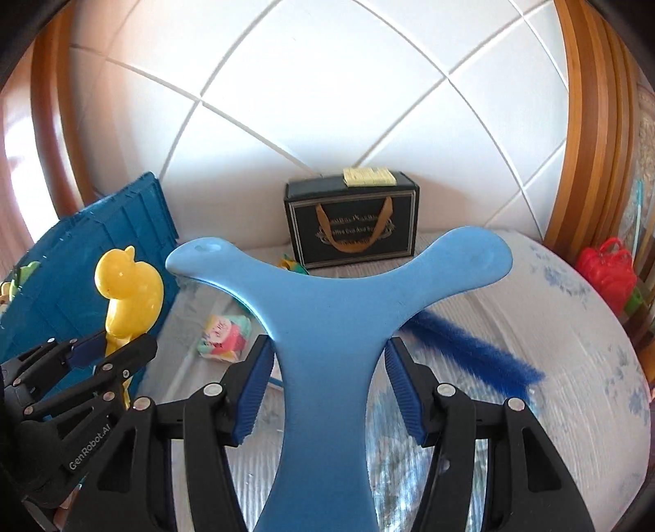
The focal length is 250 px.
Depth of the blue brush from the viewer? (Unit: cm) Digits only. 35
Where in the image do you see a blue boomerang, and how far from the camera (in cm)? column 328, row 311, 12 cm
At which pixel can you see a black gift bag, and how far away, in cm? column 352, row 221, 52 cm
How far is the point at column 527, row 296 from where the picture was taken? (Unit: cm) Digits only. 44
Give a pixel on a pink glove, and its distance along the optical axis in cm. pink glove not visible
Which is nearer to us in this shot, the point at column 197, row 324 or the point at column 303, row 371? point at column 303, row 371
